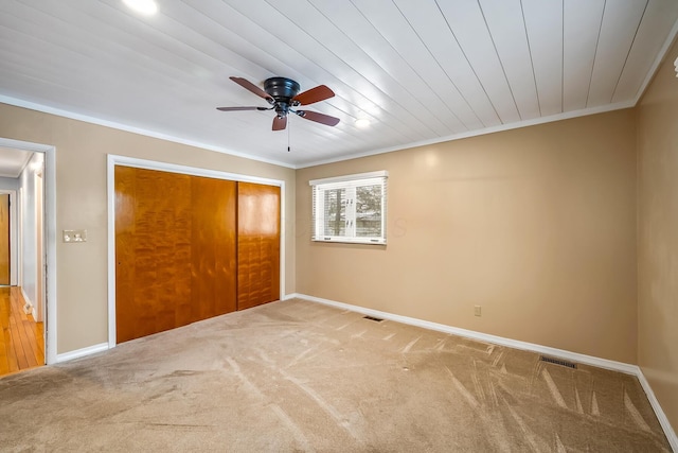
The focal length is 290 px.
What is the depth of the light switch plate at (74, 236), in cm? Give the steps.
Edge pixels: (62, 236), (86, 236)
Physical size ≈ 24.3 cm
Apparent size = 86 − 62 = 24 px
Depth = focal length × physical size / apparent size = 290 × 24.3 / 24 = 293.6 cm
